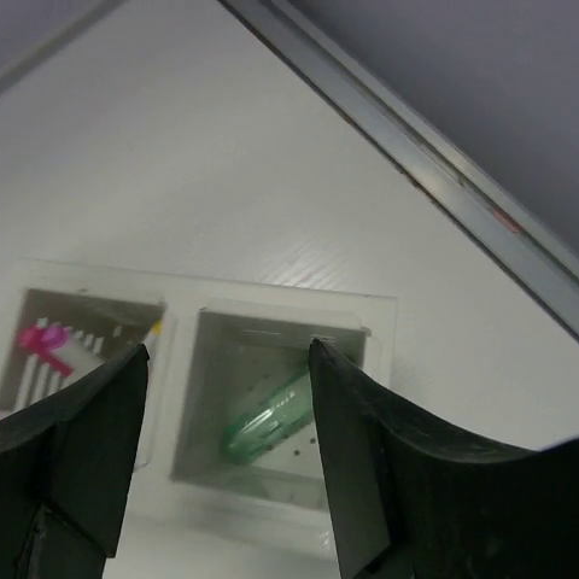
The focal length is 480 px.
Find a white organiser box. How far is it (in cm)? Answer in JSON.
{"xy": [235, 338], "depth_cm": 24.1}
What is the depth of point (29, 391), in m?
0.234
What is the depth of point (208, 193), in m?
0.382
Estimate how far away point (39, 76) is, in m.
0.445
